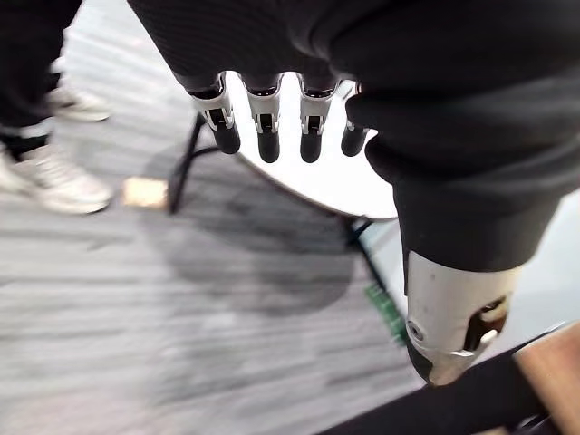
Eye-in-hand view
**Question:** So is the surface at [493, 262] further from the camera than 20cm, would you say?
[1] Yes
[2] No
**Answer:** [2]

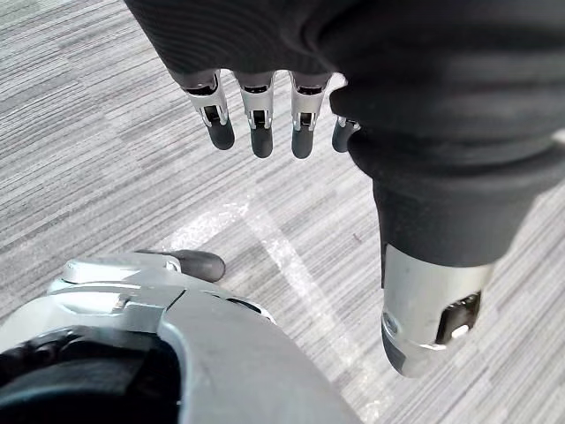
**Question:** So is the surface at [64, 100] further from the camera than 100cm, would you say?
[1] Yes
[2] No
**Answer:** [2]

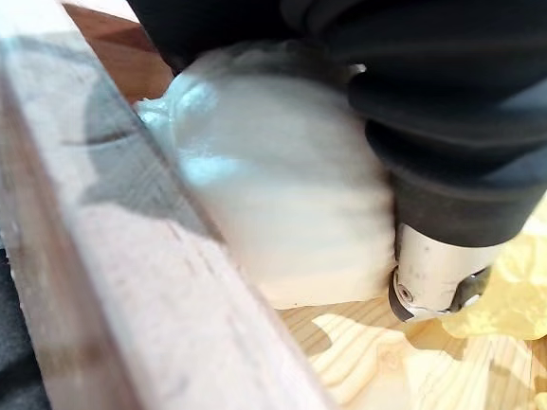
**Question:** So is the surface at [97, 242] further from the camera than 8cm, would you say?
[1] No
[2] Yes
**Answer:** [1]

